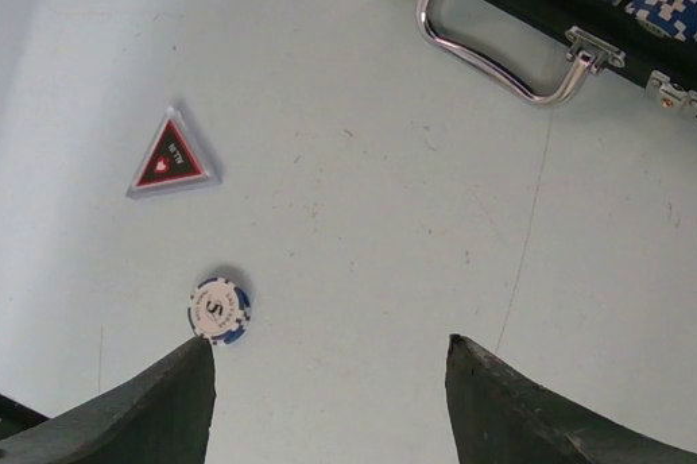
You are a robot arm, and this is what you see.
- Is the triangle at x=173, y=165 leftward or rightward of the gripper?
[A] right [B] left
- [B]
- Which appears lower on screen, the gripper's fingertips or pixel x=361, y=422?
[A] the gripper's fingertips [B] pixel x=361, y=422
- [B]
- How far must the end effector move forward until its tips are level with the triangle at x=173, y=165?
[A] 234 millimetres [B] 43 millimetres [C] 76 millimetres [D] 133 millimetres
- [A]
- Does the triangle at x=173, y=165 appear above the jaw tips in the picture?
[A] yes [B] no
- [A]
